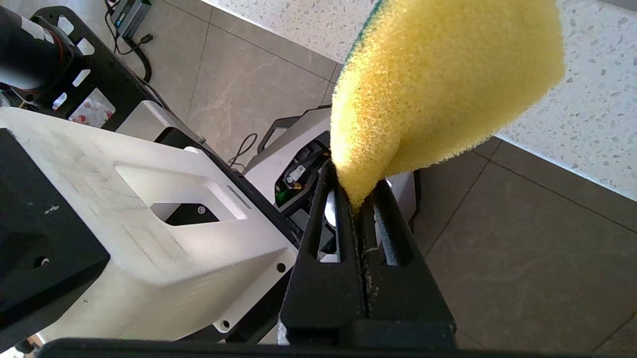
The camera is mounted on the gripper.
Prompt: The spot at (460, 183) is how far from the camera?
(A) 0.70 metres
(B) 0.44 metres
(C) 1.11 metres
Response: C

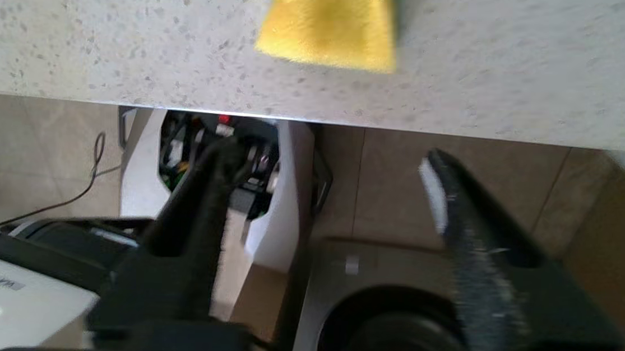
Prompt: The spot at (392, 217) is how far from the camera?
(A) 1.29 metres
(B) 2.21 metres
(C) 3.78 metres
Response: A

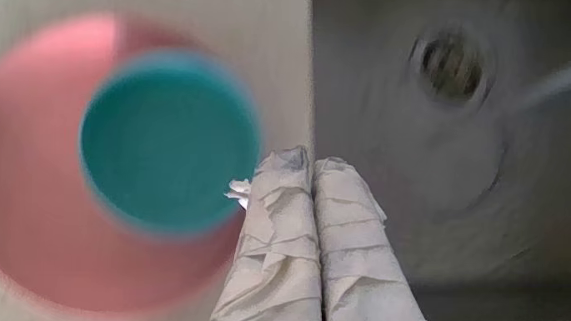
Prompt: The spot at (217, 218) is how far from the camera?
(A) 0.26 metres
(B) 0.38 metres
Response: B

